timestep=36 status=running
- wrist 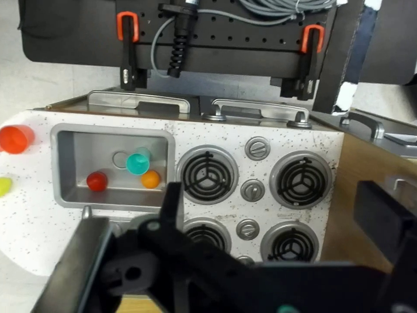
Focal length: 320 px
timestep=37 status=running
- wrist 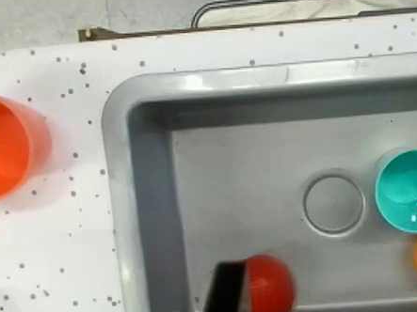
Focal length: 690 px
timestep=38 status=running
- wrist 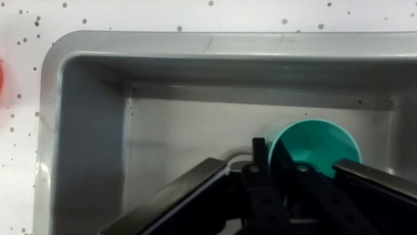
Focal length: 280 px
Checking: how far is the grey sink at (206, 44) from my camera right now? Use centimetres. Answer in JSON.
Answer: {"value_cm": 15.9}
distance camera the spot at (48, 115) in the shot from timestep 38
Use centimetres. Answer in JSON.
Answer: {"value_cm": 17.8}
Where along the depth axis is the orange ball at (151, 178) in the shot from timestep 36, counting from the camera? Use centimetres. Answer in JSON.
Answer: {"value_cm": 70.6}
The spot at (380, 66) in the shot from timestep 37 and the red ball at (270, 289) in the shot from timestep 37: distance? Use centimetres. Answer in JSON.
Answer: {"value_cm": 15.4}
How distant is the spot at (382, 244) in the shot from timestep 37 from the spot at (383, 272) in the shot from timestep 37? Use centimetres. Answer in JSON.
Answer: {"value_cm": 1.9}
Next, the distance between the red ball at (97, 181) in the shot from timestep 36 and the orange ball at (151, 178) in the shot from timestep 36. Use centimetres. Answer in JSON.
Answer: {"value_cm": 11.9}
